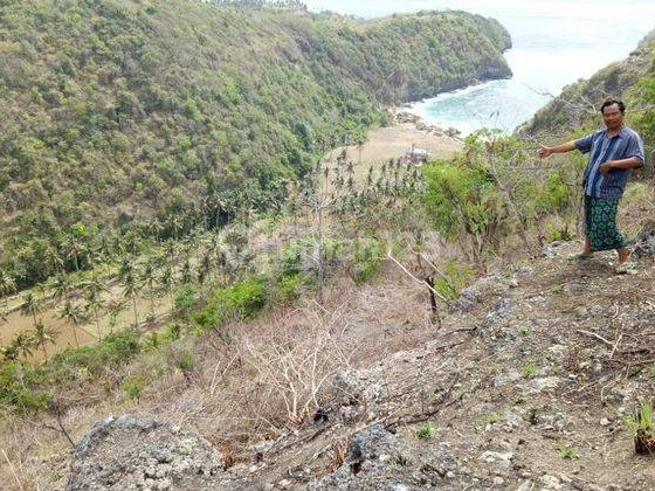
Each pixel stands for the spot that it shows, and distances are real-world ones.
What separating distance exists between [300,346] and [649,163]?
972cm

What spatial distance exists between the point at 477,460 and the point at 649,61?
49718 millimetres

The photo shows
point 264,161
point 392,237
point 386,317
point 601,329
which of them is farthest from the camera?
point 264,161

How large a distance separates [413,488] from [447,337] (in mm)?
2624

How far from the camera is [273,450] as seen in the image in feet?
15.5

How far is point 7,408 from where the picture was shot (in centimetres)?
2196

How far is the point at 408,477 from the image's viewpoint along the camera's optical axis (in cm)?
323

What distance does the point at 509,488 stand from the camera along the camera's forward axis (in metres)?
3.07

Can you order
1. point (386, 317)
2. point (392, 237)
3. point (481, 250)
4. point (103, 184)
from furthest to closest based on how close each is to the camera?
point (103, 184) > point (392, 237) > point (481, 250) > point (386, 317)

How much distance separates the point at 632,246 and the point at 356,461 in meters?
3.82

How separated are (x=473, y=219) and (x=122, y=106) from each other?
65609 millimetres

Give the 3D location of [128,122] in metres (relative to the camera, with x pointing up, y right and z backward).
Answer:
(14.77, -23.87, -68.92)

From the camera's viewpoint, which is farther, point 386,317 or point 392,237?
point 392,237

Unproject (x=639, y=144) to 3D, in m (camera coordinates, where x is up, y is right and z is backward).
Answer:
(0.87, 2.68, -4.93)

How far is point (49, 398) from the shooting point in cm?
2255

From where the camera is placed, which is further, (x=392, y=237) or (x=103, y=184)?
(x=103, y=184)

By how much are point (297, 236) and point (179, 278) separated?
32.8 feet

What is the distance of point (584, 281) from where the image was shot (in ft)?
17.8

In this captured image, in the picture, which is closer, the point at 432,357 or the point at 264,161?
the point at 432,357

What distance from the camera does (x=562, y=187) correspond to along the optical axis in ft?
40.2

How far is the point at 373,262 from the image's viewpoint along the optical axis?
22.4 metres

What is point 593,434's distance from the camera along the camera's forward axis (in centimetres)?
340

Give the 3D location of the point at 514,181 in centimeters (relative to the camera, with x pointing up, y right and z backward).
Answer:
(133, 388, -1195)
